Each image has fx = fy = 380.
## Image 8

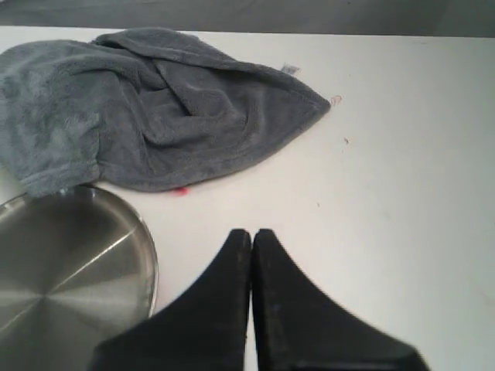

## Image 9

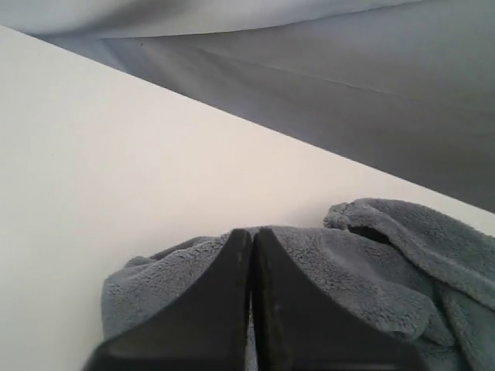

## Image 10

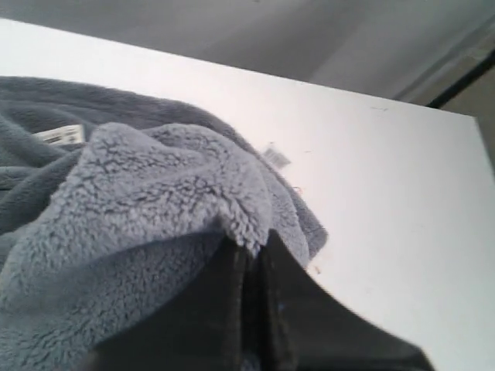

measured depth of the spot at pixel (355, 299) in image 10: 34.3 cm
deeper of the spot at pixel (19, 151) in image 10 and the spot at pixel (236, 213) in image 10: The spot at pixel (19, 151) in image 10
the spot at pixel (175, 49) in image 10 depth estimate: 72.3 cm
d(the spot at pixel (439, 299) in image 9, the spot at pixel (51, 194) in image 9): 36.2 cm
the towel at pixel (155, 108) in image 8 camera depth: 53.2 cm
